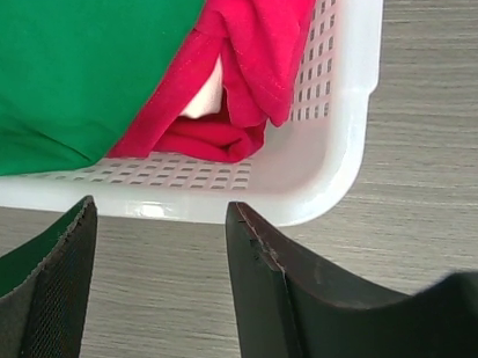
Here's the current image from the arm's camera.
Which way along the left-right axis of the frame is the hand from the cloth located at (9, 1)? right
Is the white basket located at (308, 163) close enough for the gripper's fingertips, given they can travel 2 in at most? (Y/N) N
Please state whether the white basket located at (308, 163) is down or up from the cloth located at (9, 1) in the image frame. down
